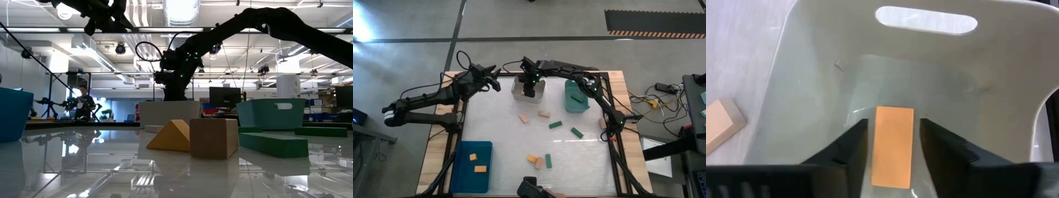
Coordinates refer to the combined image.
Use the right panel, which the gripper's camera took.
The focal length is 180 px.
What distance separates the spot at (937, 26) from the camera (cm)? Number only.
16.8

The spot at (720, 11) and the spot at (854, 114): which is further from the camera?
spot at (720, 11)

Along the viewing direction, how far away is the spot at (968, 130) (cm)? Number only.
15.0

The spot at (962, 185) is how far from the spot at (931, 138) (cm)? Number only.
2.8

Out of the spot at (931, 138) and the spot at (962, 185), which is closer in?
spot at (962, 185)

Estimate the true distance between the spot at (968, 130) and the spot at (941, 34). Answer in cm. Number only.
8.3

